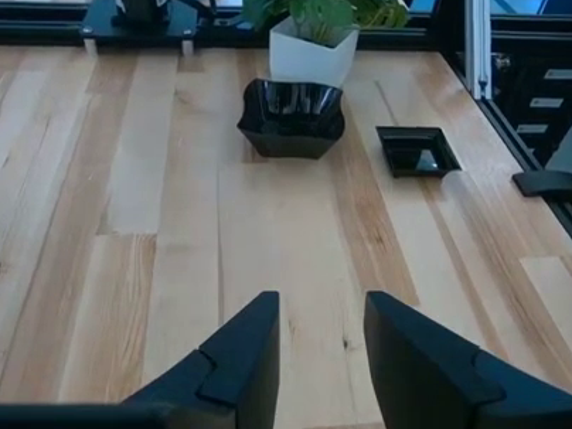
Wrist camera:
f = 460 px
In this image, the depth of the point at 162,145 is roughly 0.41 metres.
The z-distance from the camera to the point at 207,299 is 0.30 metres.
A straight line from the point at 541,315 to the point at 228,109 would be 0.32 metres long.
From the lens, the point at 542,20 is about 0.62 metres away.
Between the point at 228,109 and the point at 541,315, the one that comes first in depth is the point at 541,315.
